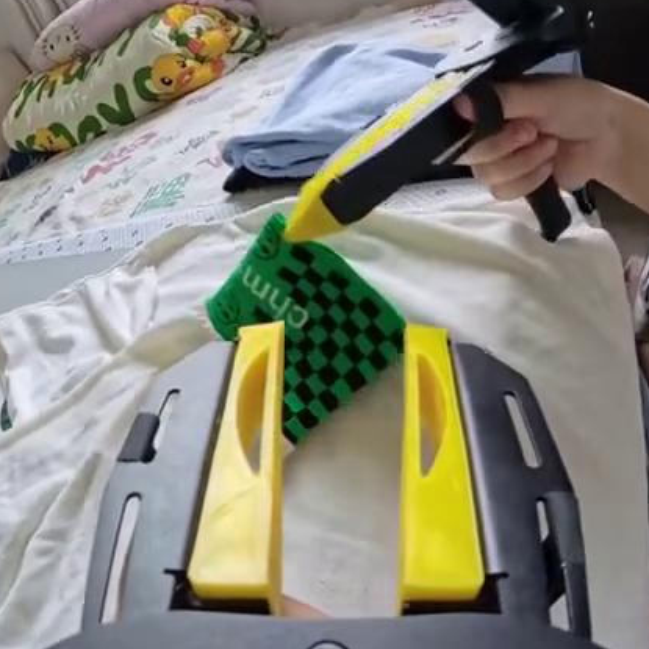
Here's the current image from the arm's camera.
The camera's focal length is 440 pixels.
Question: What's the depth of point (25, 333) in this frame?
Answer: ~627 mm.

Question: Which has the larger distance to the camera, point (230, 154) or point (68, 473)?
Answer: Point (230, 154).

Question: Estimate the distance that separates point (50, 346) and point (166, 283).
Answer: ~215 mm.

Question: What depth does the camera see point (305, 512) at?
Answer: ~262 mm.

Question: How far away from the viewer does point (166, 283) sit?
Answer: ~578 mm.

Question: Checking: how far is point (50, 346) from my camera right now?
Answer: ~587 mm.

Question: Let me know the depth of point (144, 0).
Answer: ~1548 mm.

Question: what is distance between point (25, 333) and point (68, 473)
Answer: ~387 mm.

